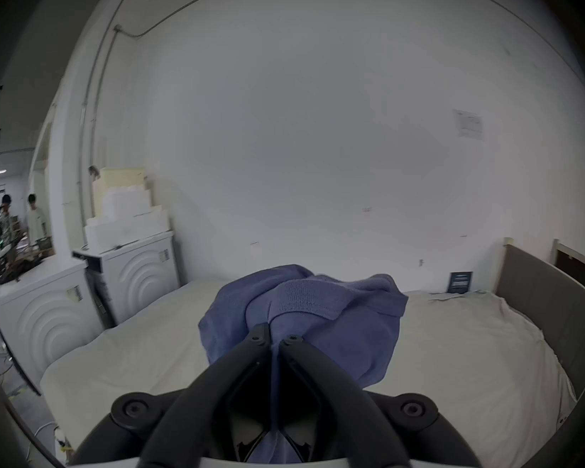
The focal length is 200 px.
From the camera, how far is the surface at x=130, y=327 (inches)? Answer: 26 inches.
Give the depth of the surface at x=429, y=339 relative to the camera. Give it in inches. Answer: 24 inches.
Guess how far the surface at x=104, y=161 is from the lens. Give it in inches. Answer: 48 inches.
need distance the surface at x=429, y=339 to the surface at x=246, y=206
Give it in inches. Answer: 46 inches.
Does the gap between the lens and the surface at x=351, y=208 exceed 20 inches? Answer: Yes.
